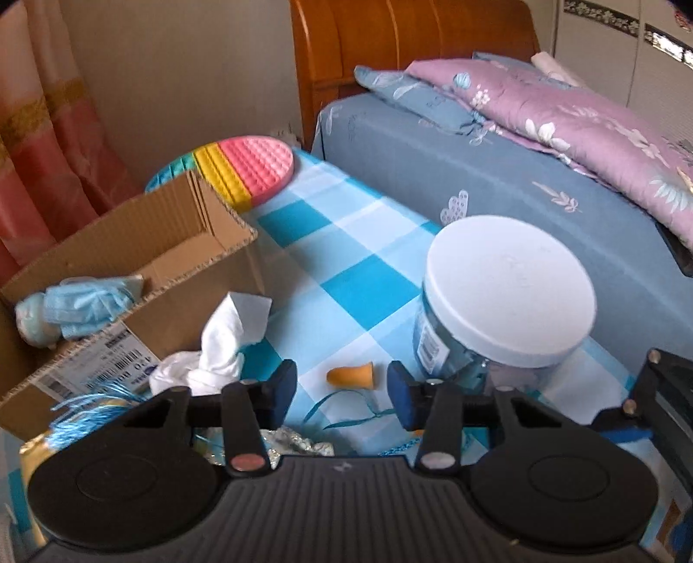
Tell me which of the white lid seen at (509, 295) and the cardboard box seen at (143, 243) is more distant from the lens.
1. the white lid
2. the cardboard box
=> 2
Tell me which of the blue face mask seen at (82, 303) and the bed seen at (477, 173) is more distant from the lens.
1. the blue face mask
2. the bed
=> 2
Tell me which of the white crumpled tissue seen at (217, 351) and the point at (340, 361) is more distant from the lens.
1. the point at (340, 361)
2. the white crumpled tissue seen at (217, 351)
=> 1
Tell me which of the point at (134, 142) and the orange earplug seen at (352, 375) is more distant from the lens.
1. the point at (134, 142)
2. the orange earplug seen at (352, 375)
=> 1
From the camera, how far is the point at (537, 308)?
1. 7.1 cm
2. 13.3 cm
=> 2
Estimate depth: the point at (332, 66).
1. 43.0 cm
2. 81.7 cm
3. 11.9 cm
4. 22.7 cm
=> 2
